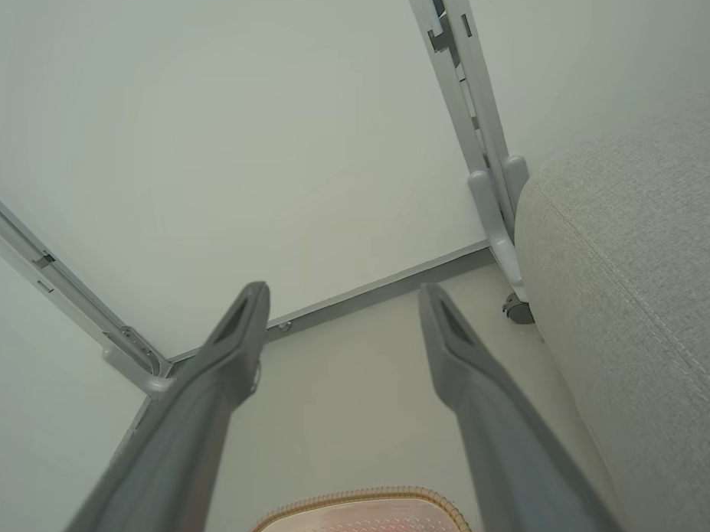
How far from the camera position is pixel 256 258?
36.25 inches

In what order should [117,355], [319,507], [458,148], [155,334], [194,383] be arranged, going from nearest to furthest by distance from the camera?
[194,383] < [319,507] < [458,148] < [117,355] < [155,334]

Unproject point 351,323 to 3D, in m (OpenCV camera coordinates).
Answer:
(-0.010, 0.156, 1.014)

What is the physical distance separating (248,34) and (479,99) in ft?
1.44

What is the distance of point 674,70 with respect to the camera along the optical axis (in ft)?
2.29

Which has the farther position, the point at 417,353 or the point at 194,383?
the point at 417,353

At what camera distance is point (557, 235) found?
0.40m

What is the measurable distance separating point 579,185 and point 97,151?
0.89m

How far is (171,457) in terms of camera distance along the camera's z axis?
0.192ft

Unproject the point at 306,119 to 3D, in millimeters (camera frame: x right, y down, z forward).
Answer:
(-96, -289, 751)

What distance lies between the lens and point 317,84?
2.354 ft

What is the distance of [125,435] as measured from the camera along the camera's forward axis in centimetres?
86.7

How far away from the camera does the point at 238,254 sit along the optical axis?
916mm

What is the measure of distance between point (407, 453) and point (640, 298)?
487mm

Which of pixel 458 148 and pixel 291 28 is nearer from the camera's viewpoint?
pixel 291 28

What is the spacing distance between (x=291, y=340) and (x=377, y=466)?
50.5 centimetres

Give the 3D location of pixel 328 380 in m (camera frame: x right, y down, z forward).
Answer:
(-0.062, 0.272, 0.873)

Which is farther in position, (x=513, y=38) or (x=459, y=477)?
(x=513, y=38)

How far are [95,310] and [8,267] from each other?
0.24 m

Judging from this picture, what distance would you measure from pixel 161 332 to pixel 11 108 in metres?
0.64

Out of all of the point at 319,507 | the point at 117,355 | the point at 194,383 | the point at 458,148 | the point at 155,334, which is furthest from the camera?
the point at 155,334

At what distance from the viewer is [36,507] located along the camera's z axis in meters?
0.65

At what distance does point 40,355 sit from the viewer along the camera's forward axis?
2.518 ft
